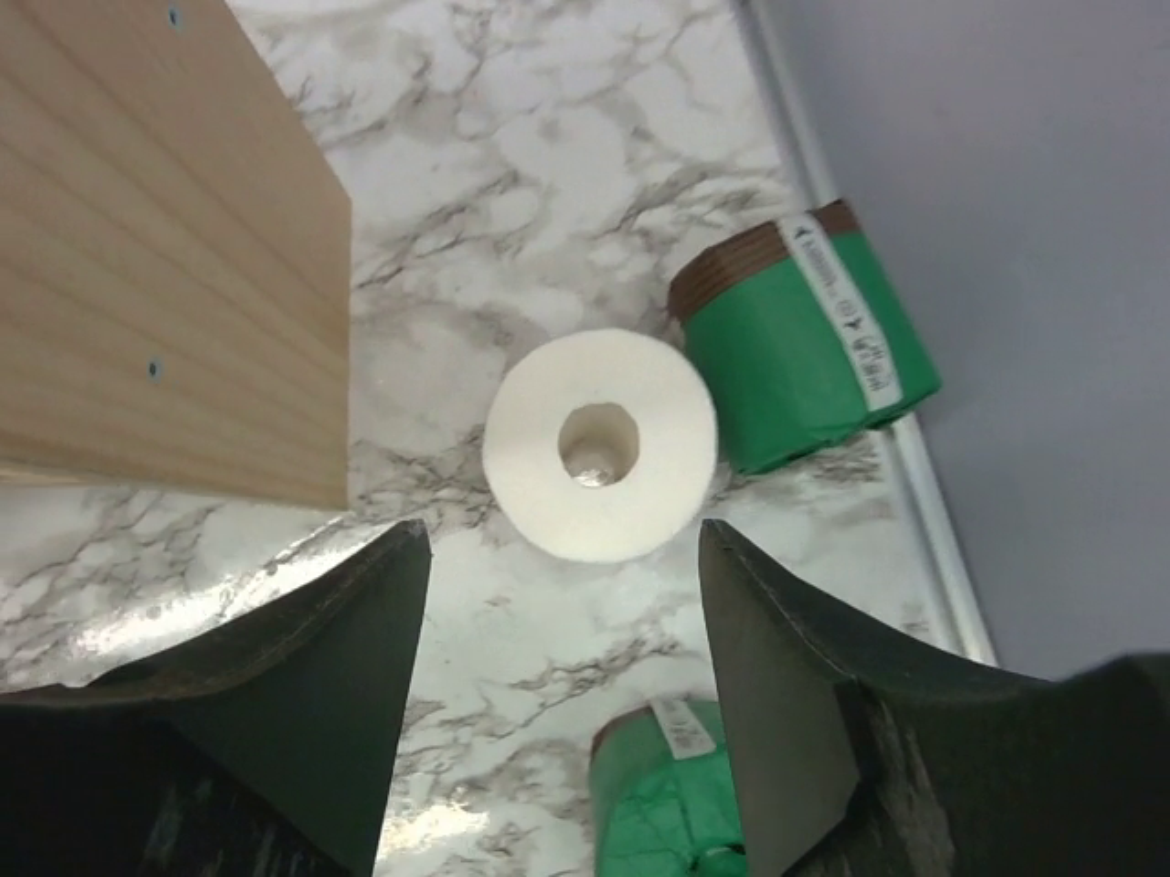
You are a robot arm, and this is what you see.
### Edge to edge, how wide is the roll?
A. 0.197 m
B. 0.106 m
B

### What distance separates the roll from the camera?
A. 0.175 m
B. 0.353 m
B

